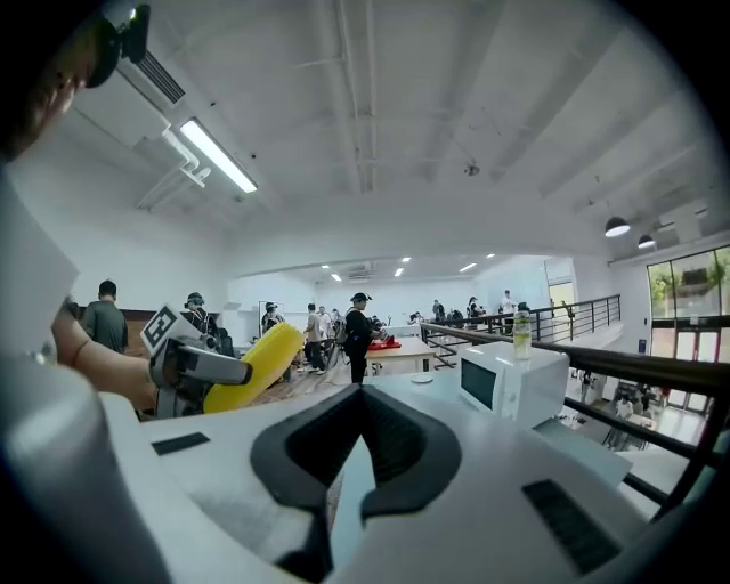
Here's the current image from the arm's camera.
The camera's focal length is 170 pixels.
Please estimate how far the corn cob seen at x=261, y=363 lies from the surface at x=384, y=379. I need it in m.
1.12 metres.
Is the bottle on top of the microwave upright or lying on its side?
Upright.
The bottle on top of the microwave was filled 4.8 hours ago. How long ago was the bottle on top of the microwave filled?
It was filled 4.8 hours ago.
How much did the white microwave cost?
The photo can't tell.
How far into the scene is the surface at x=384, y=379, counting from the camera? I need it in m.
1.13 metres.
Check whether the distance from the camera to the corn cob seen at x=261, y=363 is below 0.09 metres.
Nope.
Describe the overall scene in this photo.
A wide-angle view shows a large white room with ceiling lights, where a number of people are standing around, some wearing headgear. In the foreground are a dark gripper, a white table with a microwave, and a yellow object near a gray handheld device. A dark railing on the right overlooks a lower area with tall windows.
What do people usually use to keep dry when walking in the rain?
An umbrella.
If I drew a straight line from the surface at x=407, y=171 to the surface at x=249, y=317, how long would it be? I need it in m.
4.22 metres.
